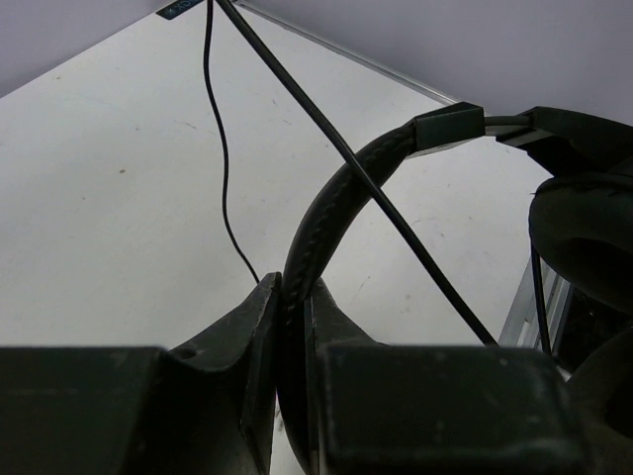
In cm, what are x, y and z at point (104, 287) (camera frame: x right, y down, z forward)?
(-21.5, 4.9, 40.6)

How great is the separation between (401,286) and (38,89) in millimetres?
559

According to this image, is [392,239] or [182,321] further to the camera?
[392,239]

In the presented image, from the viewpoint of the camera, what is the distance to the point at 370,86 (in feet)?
2.010

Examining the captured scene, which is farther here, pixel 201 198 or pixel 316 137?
pixel 316 137

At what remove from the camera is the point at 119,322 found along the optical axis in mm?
390

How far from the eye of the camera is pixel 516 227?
50.1cm

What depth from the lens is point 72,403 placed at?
34 mm

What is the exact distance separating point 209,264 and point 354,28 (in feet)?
1.647

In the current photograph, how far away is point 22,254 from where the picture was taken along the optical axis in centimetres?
41.4

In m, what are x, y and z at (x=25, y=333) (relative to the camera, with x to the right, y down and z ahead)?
(-0.277, 0.090, 0.374)

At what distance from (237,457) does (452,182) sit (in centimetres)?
52.3

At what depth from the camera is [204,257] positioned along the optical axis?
43.5 centimetres

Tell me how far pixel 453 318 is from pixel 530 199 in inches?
8.86

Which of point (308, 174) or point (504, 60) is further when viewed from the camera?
point (504, 60)

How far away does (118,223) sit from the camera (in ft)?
1.461

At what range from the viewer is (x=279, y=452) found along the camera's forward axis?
34.6cm
